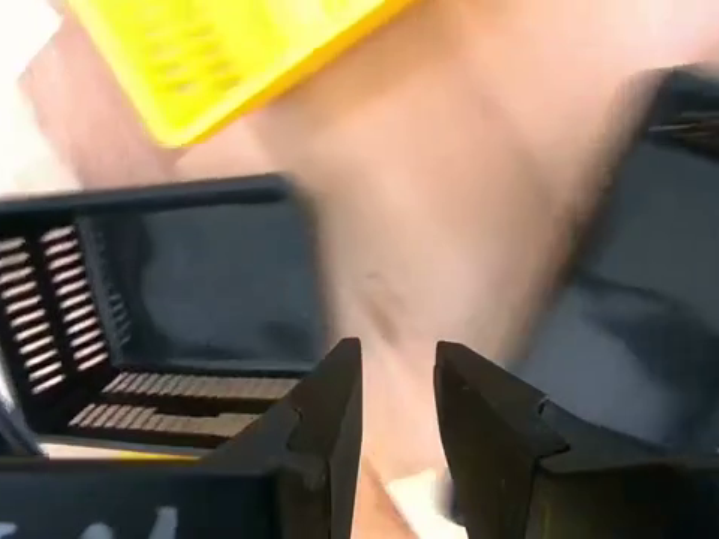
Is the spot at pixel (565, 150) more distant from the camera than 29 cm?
no

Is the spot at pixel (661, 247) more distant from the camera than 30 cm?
no

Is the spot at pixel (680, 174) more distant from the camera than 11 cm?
yes

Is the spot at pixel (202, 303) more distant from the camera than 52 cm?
no

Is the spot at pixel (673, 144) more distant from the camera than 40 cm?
no

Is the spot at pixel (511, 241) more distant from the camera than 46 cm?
no

